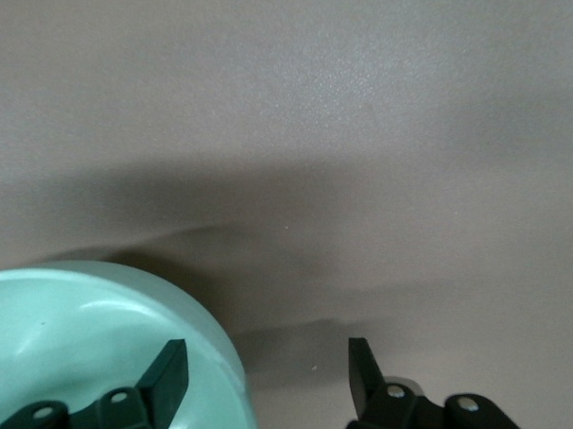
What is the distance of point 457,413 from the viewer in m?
0.097

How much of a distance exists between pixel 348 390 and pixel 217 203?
0.111 m

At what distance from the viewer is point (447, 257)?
16.5 centimetres

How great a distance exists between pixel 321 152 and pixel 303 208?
2.5cm

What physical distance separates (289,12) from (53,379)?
18.8 cm

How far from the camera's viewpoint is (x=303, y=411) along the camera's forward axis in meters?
0.179

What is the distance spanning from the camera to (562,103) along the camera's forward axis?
151 mm

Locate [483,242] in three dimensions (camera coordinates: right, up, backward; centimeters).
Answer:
(8.9, -1.3, -16.4)

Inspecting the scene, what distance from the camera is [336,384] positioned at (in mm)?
177

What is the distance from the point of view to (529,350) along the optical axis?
0.175 m

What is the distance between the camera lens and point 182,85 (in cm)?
14.8

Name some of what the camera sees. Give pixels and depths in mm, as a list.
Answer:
- green bowl [82, 342]: 162 mm

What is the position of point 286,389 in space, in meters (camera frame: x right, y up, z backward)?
(0.000, -0.086, -0.177)

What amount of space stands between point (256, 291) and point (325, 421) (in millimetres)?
78

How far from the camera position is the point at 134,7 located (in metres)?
0.141
